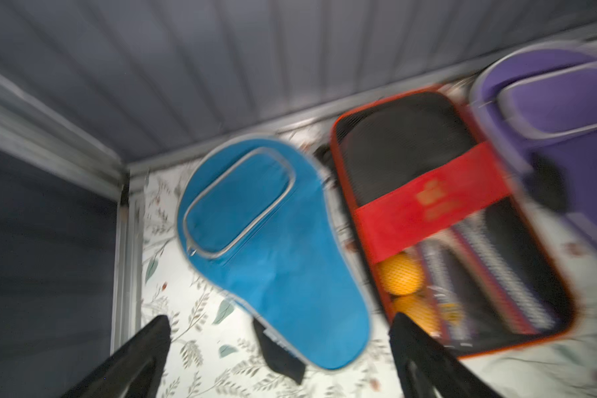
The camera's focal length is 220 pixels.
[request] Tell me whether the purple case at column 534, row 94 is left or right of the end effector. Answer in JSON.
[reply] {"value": "right"}
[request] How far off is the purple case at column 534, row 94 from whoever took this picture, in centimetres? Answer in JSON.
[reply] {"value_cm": 27.3}
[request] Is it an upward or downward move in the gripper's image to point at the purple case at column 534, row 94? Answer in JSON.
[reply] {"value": "up"}
